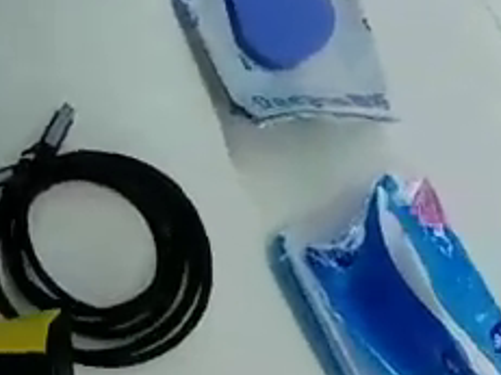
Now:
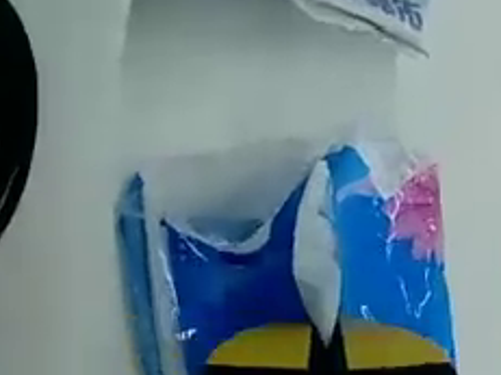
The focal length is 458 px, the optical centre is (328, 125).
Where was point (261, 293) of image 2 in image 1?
[370, 273]
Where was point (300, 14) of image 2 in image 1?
[326, 121]
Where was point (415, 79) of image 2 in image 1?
[398, 134]
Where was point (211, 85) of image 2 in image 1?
[291, 178]
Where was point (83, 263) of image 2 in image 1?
[263, 296]
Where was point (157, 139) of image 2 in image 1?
[276, 216]
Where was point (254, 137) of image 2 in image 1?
[325, 198]
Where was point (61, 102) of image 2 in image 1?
[215, 213]
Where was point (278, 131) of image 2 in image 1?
[336, 190]
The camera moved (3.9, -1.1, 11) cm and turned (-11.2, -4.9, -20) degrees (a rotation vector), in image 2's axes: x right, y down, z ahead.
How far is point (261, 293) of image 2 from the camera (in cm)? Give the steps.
In image 1: (370, 273)
Lens distortion: too large to triangulate
Depth by eye ~ 11.3 cm
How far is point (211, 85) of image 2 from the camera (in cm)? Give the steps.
In image 1: (291, 178)
Lens distortion: small
Corrected for the turn = (291, 178) rotated by (11.2, 4.9, 20) degrees = (329, 81)
Shift in x = 329 - 211 = 118 px
Pixels from centre = 329 - 328 = 1 px
Depth = (focal length * move right - pixels from centre * move ahead) / shift = (458 * 3.9 - 1 * 11) / 118 = (1786.2 - 11) / 118 = 1775.2 / 118 = 15.0 cm
